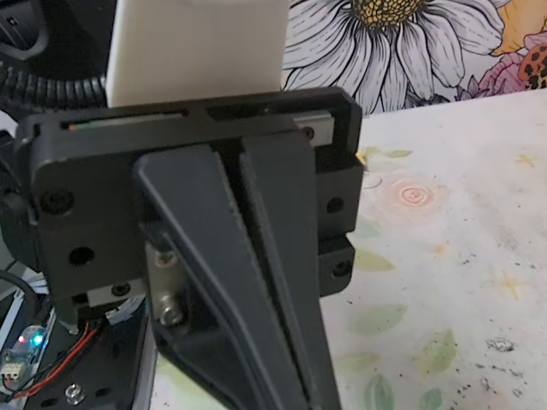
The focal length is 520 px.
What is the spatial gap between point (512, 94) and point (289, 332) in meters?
0.631

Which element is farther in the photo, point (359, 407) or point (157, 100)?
point (359, 407)

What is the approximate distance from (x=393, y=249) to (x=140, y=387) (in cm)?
22.5

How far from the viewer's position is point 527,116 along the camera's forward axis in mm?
599

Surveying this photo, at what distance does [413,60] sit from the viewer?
684 mm

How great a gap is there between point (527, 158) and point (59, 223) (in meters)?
0.509

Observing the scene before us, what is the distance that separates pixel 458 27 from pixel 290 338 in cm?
64.5

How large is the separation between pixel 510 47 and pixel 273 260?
675 millimetres

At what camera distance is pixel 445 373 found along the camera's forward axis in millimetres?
345

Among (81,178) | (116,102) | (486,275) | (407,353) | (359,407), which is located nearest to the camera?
(81,178)

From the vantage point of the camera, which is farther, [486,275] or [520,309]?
[486,275]

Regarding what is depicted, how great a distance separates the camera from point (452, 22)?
659 millimetres

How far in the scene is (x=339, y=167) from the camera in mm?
180

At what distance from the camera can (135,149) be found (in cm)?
14.1

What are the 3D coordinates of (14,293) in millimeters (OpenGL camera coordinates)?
(-218, -71, -483)

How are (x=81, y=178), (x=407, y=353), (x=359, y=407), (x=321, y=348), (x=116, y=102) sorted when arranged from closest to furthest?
(x=321, y=348) < (x=81, y=178) < (x=116, y=102) < (x=359, y=407) < (x=407, y=353)

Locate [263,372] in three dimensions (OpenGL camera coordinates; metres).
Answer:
(-0.001, -0.033, -0.112)

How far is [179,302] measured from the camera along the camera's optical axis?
157mm

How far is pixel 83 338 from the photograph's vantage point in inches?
15.92

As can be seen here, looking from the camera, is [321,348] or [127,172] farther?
[127,172]

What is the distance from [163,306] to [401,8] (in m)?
0.592

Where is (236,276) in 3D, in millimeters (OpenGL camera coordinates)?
(-8, -15, -123)

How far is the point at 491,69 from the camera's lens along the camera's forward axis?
69.3 centimetres
